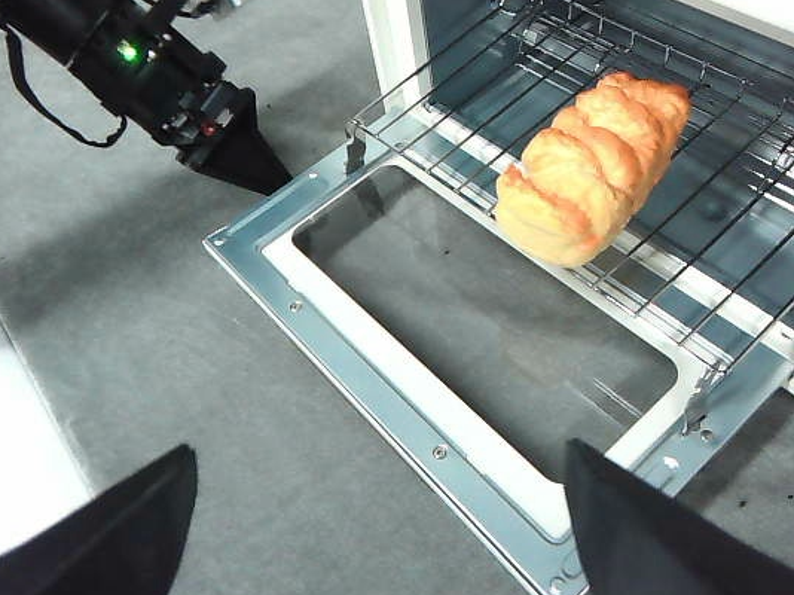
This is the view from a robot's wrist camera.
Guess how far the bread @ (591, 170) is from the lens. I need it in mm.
296mm

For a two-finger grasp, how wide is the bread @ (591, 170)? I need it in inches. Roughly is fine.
2in

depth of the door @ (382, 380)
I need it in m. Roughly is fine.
0.37m

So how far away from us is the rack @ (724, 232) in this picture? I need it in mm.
385mm

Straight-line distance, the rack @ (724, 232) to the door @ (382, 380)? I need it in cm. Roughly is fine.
21cm

